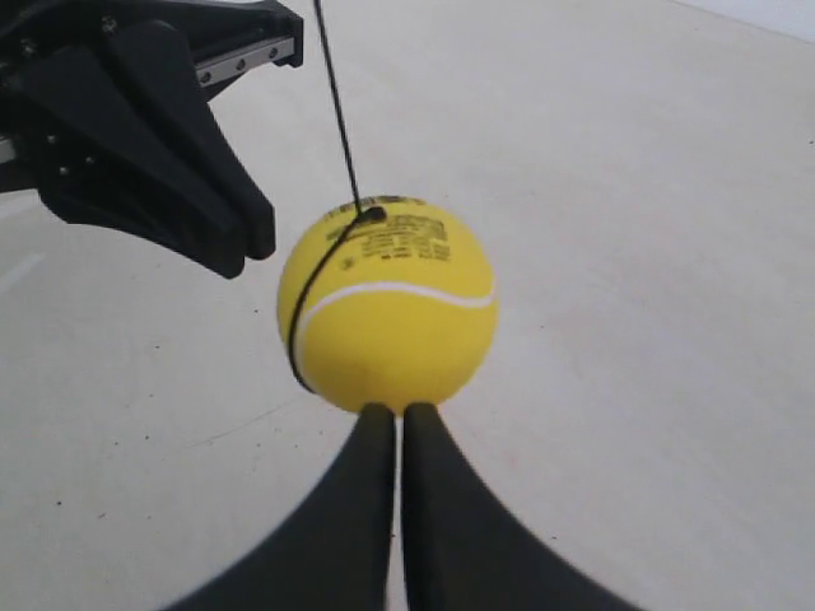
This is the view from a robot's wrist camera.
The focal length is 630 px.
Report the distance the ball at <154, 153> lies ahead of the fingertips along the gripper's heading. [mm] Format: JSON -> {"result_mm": 63}
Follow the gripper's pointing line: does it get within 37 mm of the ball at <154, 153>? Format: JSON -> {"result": false}
